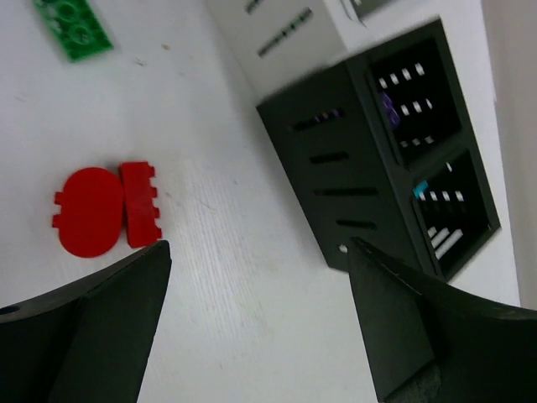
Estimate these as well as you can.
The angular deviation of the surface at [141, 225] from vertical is 88°.
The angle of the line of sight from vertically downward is 28°.
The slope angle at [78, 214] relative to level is 1°.
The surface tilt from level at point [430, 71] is 89°.
